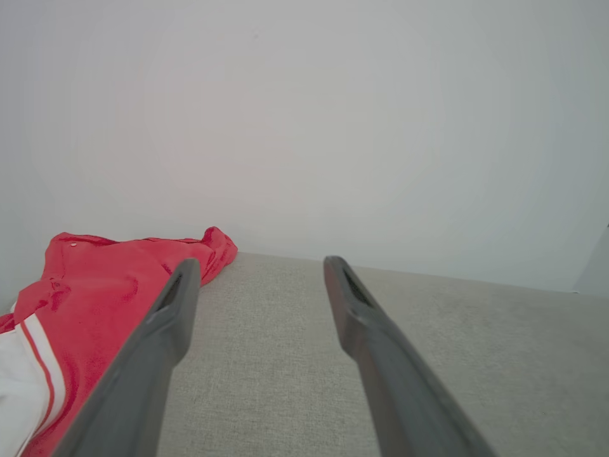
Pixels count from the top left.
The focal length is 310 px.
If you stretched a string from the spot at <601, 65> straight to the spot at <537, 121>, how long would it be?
approx 5.6 inches
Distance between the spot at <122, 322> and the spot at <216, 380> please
Around 3.9 inches.
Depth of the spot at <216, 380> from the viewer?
The depth is 10.5 inches.
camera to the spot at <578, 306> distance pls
Looks like 19.0 inches.
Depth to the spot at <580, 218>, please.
Roughly 28.0 inches from the viewpoint.
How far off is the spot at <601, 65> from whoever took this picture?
Roughly 23.3 inches.
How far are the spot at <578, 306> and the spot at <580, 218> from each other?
Around 12.8 inches.
